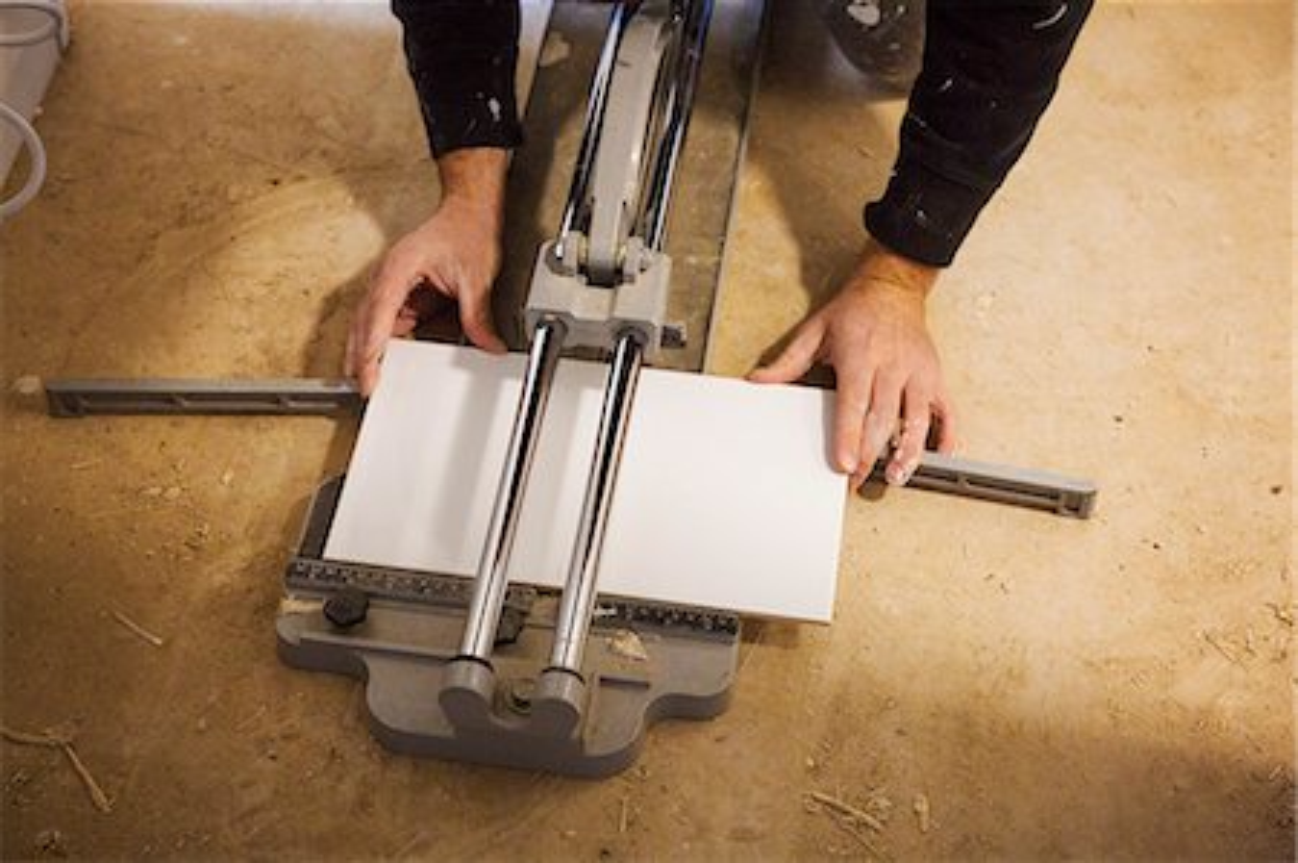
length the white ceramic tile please 1.3 feet
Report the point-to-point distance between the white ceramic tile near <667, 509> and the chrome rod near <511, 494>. 0.6 feet
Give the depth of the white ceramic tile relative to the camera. 5.7 feet
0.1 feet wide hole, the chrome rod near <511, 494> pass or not yes
